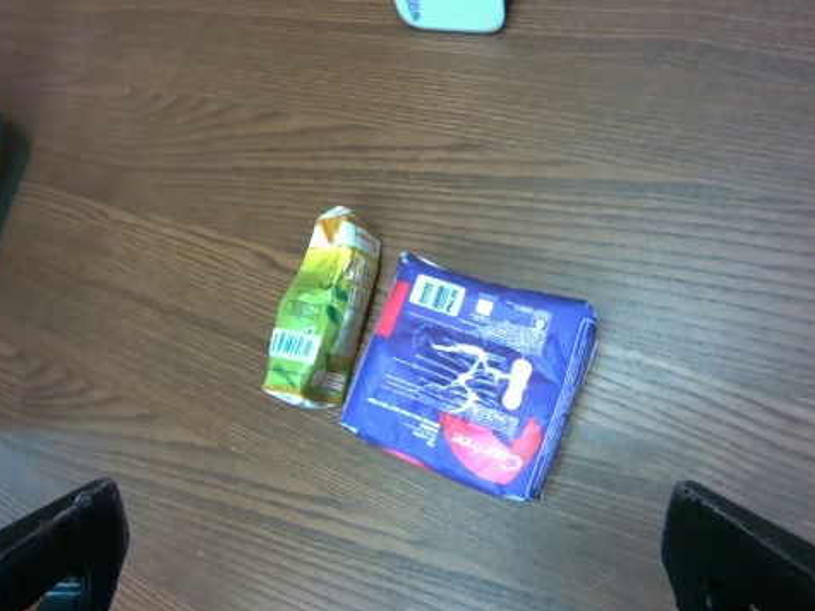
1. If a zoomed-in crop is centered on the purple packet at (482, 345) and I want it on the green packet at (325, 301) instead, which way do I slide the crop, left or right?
left
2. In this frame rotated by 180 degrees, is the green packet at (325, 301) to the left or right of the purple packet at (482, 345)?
right
